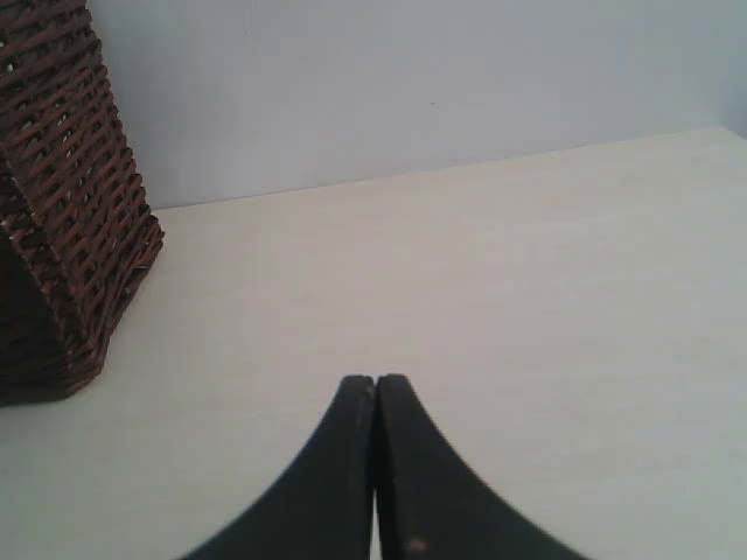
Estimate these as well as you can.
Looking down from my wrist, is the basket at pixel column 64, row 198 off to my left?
yep
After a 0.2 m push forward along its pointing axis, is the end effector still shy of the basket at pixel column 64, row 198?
yep
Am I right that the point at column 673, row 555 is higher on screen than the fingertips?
nope
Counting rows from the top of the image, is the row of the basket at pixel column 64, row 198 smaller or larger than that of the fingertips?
smaller
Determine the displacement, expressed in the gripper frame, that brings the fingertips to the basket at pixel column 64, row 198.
left by 0.212 m, down by 0.029 m, forward by 0.294 m
